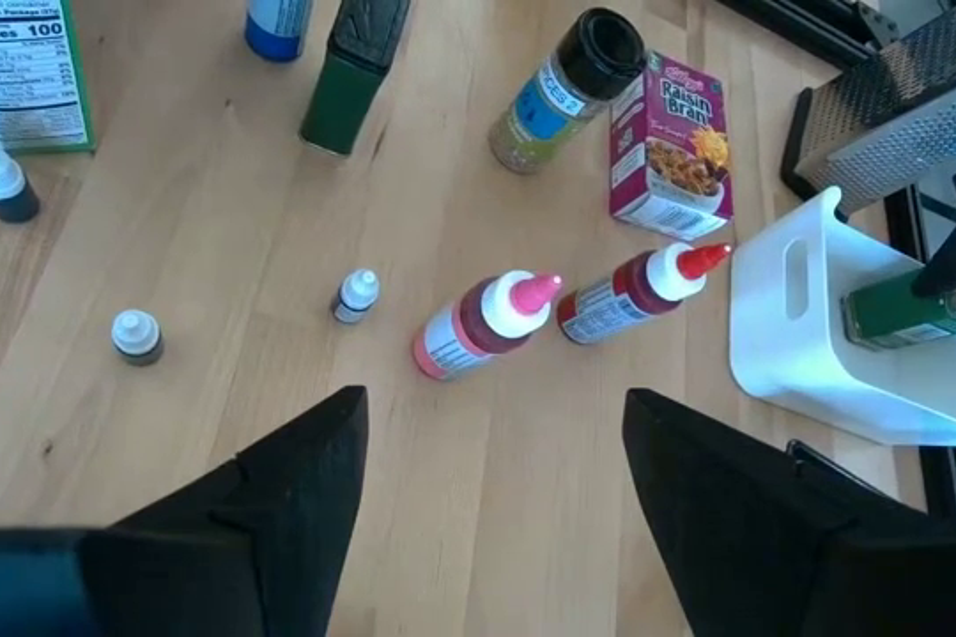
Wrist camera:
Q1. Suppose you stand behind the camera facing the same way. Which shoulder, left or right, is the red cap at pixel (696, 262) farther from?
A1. left

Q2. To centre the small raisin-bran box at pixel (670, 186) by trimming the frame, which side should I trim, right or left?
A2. left

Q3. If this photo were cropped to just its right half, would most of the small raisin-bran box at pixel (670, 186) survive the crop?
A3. yes

